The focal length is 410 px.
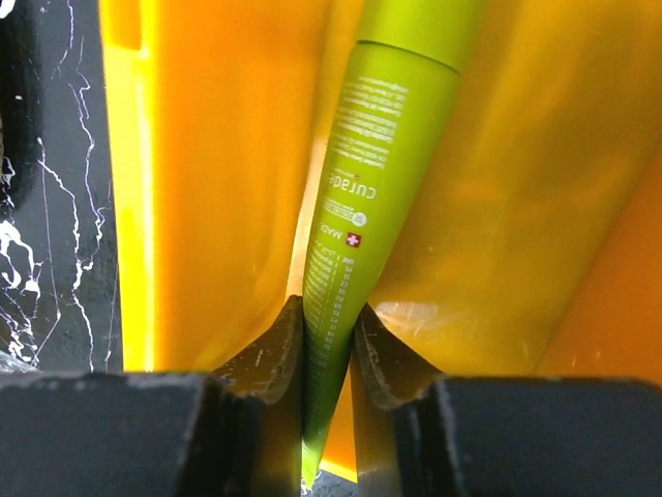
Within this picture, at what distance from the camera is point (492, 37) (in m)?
0.110

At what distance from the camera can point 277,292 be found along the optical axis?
0.144 metres

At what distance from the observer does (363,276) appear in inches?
4.14

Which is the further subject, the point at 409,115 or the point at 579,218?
the point at 579,218

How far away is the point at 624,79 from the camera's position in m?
0.106

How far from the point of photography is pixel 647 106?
0.107 meters

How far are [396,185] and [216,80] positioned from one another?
0.046 meters

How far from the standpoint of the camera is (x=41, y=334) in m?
0.226

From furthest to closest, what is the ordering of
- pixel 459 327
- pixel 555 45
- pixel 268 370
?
1. pixel 459 327
2. pixel 555 45
3. pixel 268 370

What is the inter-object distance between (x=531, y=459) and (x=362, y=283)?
0.076 metres

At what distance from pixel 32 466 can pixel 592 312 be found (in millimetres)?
136

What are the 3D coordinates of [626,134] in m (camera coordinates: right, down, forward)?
(0.080, -0.033, 0.111)

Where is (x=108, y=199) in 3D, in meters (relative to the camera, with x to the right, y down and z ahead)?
(-0.098, -0.023, 0.173)

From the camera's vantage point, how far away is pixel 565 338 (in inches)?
5.29

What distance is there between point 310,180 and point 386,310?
0.185ft

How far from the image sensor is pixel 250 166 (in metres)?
0.100

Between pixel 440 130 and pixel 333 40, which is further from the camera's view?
pixel 333 40
